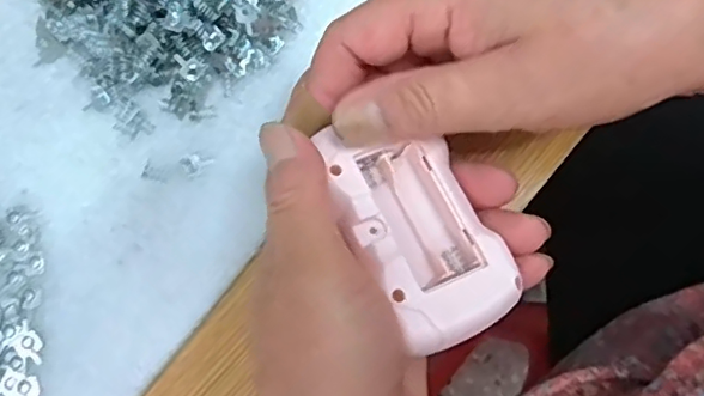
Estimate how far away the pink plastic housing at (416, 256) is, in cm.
23.4
